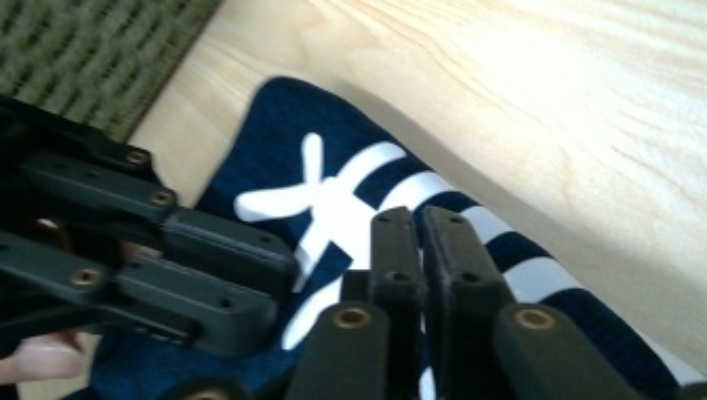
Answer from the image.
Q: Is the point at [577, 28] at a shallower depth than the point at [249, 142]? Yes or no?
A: Yes
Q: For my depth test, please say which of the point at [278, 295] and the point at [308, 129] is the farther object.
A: The point at [308, 129]
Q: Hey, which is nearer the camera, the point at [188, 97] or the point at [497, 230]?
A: The point at [497, 230]
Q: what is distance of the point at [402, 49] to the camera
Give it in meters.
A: Approximately 0.174 m
